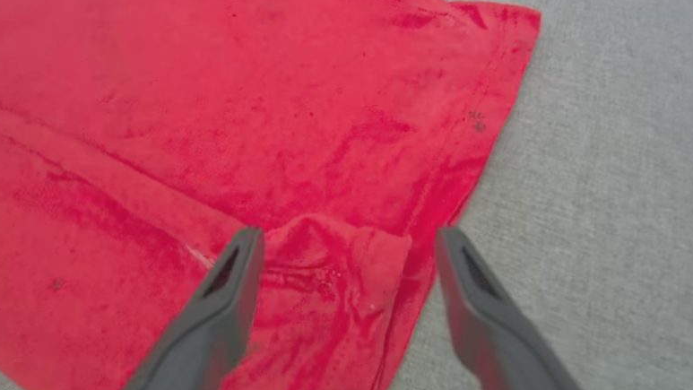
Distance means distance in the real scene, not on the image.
A straight line from the point at (329, 316) to the point at (31, 3) would be 233 mm long.
The point at (255, 17) lies at roughly 225 mm from the camera.
For the point at (327, 201) versus the point at (484, 317), the deeper object is the point at (327, 201).
